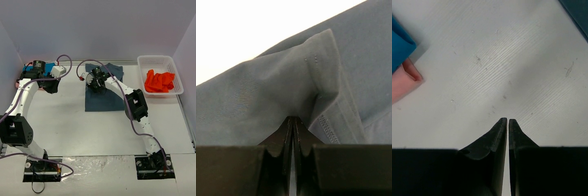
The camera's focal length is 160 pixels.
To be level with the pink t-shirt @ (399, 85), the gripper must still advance 12 cm.
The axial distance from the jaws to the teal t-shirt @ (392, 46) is 14 cm.
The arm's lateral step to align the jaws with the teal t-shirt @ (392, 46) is 18 cm left.
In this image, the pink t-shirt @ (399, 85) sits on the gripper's left.
